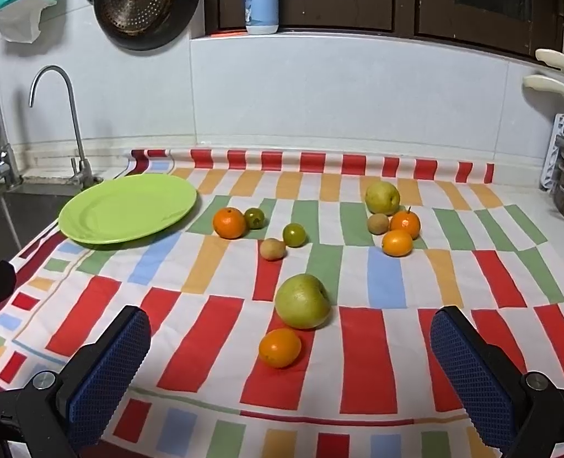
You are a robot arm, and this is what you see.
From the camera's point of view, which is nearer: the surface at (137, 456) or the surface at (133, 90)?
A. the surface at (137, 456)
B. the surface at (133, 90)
A
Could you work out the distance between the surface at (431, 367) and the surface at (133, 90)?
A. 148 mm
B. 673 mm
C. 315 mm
B
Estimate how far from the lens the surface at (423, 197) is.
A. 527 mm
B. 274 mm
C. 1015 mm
A
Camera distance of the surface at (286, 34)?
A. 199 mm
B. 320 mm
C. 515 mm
C
